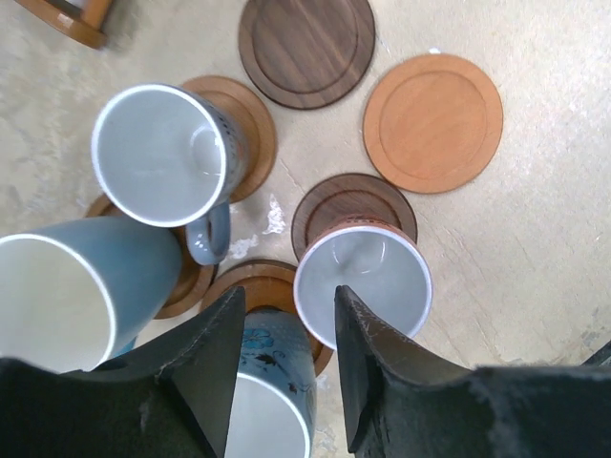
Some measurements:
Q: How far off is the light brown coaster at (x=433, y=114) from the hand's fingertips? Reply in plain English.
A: 166 millimetres from the fingertips.
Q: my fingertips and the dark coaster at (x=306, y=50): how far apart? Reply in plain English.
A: 174 millimetres from the fingertips.
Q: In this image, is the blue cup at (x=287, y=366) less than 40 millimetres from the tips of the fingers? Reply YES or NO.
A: NO
